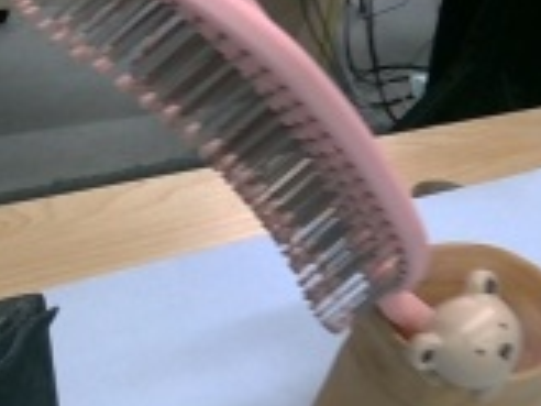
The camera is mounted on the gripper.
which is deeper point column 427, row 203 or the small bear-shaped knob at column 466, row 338 point column 427, row 203
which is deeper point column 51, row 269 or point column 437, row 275 point column 51, row 269
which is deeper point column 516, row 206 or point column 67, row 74 point column 67, row 74
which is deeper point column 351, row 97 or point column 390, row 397 point column 351, row 97
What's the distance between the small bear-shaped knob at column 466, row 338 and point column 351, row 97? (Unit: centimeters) ~169.6 centimetres
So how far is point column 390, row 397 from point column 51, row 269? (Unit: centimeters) ~20.9 centimetres
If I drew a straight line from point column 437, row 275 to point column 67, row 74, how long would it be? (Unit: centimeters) ~171.7 centimetres
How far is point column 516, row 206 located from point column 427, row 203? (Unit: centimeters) ~6.0 centimetres
